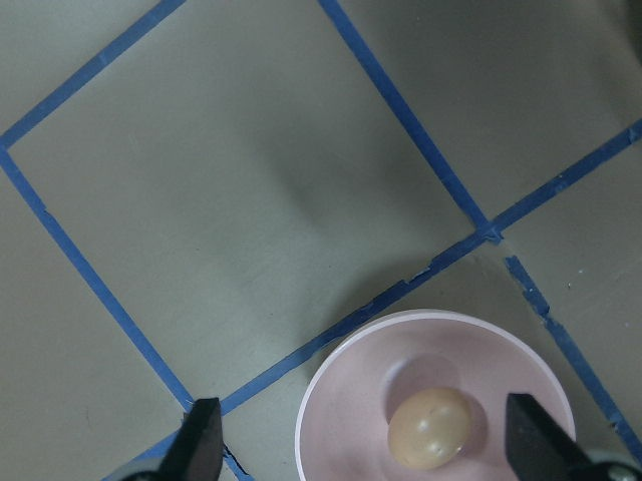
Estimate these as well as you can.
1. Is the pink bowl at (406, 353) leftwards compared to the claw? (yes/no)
no
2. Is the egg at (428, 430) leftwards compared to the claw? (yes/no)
no
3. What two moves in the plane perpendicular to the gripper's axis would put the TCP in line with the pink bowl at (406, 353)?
right: 4.1 cm, down: 2.9 cm
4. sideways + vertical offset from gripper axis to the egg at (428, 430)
right: 5.0 cm, down: 6.6 cm
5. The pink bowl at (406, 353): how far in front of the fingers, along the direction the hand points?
13.6 cm
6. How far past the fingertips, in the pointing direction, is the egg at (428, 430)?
10.7 cm
